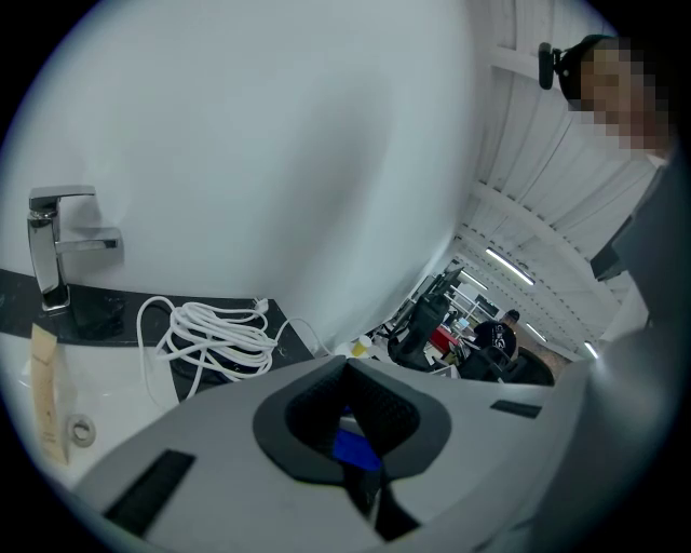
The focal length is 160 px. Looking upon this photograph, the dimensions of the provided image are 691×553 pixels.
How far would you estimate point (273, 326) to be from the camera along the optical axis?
0.538 metres

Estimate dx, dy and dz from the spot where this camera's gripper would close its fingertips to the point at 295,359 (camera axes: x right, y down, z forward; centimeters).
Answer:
(-17.6, 21.2, 37.4)

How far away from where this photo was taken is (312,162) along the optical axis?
0.432 metres

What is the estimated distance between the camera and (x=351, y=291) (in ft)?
4.080

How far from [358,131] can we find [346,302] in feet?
3.678

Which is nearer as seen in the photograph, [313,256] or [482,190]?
[313,256]

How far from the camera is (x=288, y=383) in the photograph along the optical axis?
0.069 meters

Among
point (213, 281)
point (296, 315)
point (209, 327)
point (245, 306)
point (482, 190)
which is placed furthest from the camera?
point (482, 190)

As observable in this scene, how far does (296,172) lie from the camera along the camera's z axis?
0.420 meters

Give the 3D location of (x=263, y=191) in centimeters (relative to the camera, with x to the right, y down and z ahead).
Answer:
(-22.9, -23.7, 39.1)

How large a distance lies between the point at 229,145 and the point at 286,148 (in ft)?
0.490

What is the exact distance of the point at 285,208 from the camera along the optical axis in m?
0.473

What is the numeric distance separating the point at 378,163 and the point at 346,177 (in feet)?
0.636

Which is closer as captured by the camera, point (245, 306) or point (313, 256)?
point (245, 306)

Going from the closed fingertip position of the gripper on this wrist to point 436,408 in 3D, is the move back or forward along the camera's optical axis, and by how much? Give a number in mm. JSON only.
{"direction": "back", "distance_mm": 62}

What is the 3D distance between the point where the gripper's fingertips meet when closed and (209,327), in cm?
37.9

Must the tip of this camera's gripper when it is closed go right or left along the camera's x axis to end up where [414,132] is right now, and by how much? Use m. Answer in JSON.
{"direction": "right", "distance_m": 0.328}

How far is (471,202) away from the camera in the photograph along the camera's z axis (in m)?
3.216

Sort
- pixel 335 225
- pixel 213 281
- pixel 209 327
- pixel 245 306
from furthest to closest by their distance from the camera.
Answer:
pixel 335 225 → pixel 245 306 → pixel 213 281 → pixel 209 327

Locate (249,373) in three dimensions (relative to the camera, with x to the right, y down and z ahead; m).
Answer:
(-0.242, 0.239, 0.338)

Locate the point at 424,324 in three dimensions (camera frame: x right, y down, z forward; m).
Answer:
(1.081, 0.656, 2.095)

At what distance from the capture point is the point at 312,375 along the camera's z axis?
0.261ft

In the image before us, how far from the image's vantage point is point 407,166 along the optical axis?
2.543ft

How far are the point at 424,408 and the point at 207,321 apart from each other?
454 mm

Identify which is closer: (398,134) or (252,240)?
(252,240)

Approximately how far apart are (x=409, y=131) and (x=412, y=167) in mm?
239

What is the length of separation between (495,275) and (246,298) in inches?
258.74
